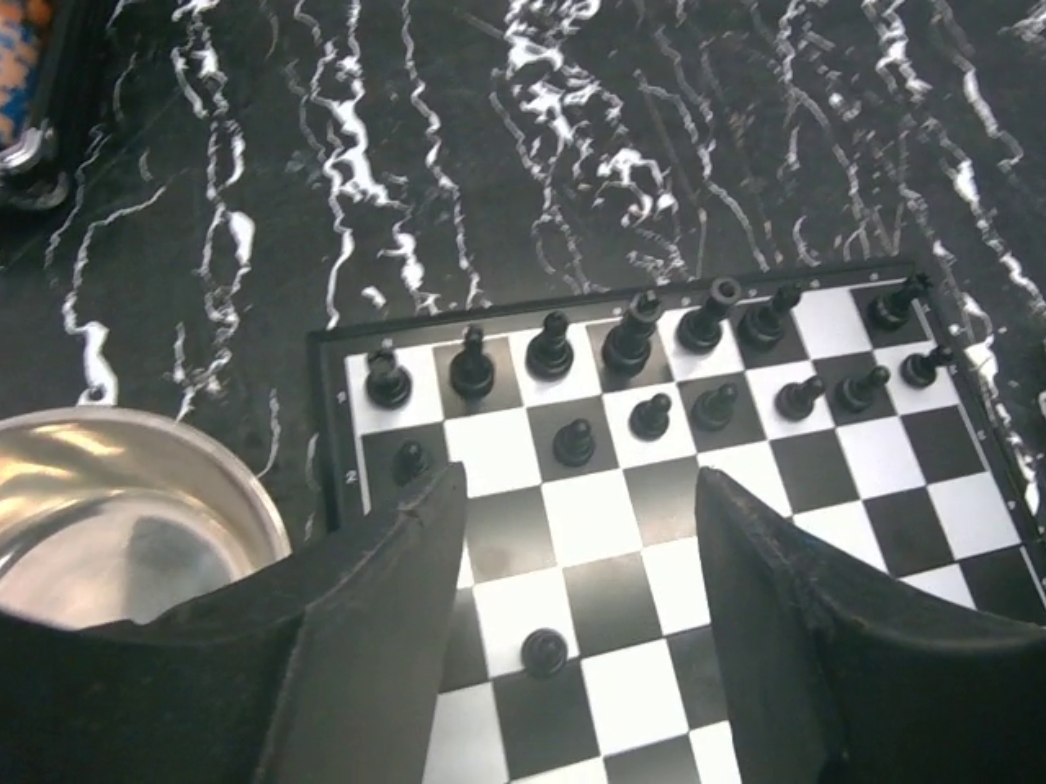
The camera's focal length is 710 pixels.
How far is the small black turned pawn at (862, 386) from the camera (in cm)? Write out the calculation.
Real size ≈ 2.5 cm
Opposite edges: (842, 407), (884, 365)
Apparent size = √((884 − 842)² + (407 − 365)²) = 59 px
Distance from the camera = focal length × real size / apparent size = 710 × 2.5 / 59 = 30.1 cm
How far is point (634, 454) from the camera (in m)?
0.279
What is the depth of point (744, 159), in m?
0.367
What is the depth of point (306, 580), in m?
0.085
